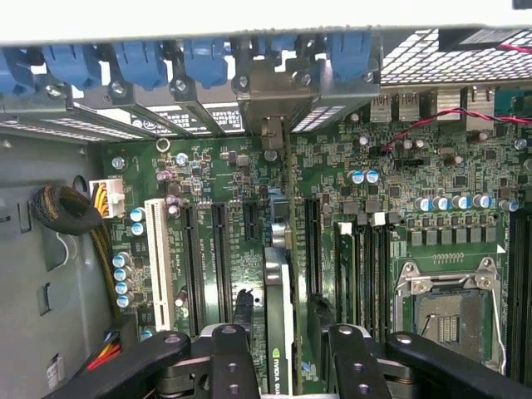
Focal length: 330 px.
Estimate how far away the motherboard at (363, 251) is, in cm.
22.6
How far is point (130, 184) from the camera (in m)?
0.215
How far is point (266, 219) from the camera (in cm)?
22.1
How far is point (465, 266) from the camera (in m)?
0.228
